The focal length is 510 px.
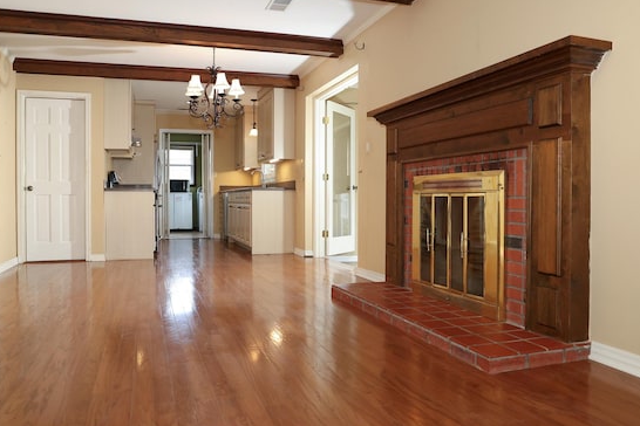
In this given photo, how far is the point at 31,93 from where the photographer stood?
6.02m

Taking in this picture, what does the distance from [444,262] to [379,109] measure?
132cm

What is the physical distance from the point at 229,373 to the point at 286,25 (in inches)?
140

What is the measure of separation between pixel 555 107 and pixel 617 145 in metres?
0.33

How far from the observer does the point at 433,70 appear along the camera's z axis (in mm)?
3633

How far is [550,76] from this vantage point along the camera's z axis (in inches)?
95.7

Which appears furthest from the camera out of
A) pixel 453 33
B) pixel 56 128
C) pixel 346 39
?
pixel 56 128

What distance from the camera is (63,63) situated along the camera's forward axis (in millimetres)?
5960

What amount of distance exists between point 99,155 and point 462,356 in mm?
5393

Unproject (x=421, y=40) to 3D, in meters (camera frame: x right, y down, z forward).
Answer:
(0.76, -1.29, 3.78)

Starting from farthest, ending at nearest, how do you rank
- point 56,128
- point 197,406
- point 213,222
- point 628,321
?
point 213,222 > point 56,128 > point 628,321 > point 197,406

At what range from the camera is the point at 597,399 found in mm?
1899

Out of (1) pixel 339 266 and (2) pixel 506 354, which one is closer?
(2) pixel 506 354

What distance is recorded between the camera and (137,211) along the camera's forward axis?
6498mm

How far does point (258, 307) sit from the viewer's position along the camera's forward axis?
3.49 meters

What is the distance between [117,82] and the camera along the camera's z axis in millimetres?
6383

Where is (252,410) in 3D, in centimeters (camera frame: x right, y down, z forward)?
(-24, 69, 178)

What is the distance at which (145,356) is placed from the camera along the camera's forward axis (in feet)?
7.84

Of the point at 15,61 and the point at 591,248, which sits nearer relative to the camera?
the point at 591,248

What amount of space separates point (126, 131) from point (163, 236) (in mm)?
3995

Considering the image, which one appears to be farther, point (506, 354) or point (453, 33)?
point (453, 33)

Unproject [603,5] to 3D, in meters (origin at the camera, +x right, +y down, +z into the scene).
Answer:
(1.28, -0.94, 2.29)

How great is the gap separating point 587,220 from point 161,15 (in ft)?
12.5
